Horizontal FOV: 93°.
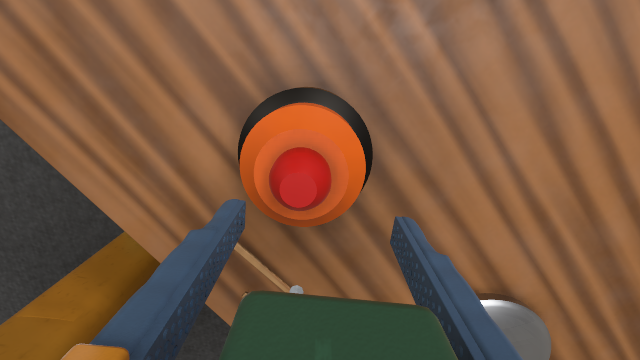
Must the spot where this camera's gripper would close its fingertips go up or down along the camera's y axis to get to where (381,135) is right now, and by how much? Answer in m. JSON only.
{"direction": "up", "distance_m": 0.070}

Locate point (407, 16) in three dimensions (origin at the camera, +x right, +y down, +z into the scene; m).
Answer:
(0.082, -0.153, 0.282)

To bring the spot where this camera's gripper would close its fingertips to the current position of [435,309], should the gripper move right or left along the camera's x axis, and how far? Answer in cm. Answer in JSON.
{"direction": "right", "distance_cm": 4.0}

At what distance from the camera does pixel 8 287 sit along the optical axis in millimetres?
1285

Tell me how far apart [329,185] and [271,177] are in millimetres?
40

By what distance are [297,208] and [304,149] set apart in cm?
4.1

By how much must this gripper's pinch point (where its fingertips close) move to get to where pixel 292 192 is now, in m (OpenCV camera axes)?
(-0.017, -0.015, 0.028)

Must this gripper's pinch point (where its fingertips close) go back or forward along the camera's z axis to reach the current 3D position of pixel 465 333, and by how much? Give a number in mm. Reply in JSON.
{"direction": "back", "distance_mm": 79}

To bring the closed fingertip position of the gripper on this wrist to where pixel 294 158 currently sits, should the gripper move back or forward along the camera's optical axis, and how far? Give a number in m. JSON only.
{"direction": "forward", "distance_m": 0.031}

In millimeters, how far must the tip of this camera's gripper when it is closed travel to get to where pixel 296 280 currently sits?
230

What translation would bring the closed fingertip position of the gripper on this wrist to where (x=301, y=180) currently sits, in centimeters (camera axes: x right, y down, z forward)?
(-1.1, -2.3, 2.5)

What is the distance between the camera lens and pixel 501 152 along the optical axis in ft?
1.05

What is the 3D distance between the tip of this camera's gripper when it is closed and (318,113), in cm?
9.1

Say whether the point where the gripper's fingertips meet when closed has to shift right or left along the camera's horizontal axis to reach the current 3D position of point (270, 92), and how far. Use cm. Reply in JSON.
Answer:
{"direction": "left", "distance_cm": 4.9}

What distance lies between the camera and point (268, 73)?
0.979 ft

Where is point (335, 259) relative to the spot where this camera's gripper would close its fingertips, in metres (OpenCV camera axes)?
(0.019, 0.072, 0.196)

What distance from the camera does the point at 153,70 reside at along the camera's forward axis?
0.30 m

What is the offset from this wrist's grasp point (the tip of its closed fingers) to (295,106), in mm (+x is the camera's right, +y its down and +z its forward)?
(-18, -78, 57)

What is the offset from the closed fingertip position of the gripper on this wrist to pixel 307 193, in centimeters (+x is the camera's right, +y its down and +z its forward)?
(-0.8, -1.4, 2.8)

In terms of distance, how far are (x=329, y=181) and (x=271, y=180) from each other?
0.04m
